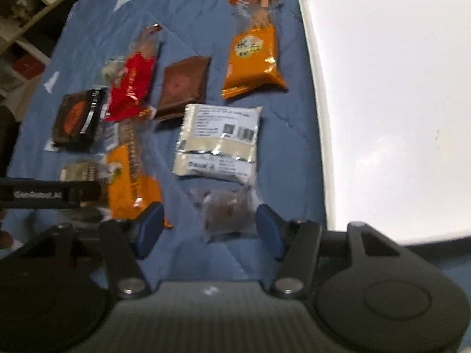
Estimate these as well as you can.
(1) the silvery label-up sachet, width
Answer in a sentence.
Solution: Edge to edge, the silvery label-up sachet spans 7.0 centimetres.
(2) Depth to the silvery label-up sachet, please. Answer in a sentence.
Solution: The distance from the camera to the silvery label-up sachet is 22.1 centimetres.
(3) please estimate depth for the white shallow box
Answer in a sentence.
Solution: The estimated depth of the white shallow box from the camera is 20.0 centimetres.
